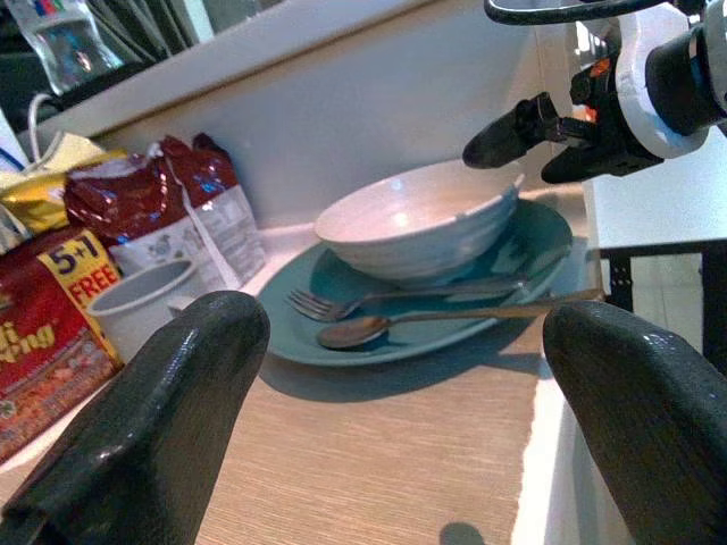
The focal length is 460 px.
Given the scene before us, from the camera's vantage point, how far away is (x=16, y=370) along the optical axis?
1.146 ft

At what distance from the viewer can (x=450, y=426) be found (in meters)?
0.229

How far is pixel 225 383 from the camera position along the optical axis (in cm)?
8.2

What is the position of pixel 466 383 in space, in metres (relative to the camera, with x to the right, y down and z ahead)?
(0.054, 0.060, 0.253)

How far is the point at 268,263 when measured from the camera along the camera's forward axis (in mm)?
539

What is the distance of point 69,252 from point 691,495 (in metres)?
0.442

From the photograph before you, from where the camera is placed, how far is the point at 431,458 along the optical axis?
21.5cm

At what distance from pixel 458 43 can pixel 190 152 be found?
0.947ft

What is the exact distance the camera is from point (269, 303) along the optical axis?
1.188 feet

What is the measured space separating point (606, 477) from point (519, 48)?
1.143ft

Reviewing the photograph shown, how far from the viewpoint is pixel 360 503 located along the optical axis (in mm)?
205

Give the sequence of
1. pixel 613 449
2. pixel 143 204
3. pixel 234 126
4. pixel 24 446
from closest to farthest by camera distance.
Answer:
pixel 613 449 → pixel 24 446 → pixel 143 204 → pixel 234 126

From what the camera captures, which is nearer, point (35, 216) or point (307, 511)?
point (307, 511)

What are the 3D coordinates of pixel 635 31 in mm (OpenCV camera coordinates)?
(131, -118, 224)

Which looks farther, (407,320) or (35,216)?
(35,216)

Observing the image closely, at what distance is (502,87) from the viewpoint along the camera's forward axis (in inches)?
14.60

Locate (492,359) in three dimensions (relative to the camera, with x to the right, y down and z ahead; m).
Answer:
(0.071, 0.049, 0.263)

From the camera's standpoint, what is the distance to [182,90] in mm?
479

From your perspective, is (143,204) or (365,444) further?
(143,204)

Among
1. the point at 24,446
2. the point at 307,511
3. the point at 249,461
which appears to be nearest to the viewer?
the point at 307,511

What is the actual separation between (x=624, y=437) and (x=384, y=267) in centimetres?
23.6

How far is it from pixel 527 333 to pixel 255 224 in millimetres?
354

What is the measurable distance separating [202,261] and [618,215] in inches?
19.87
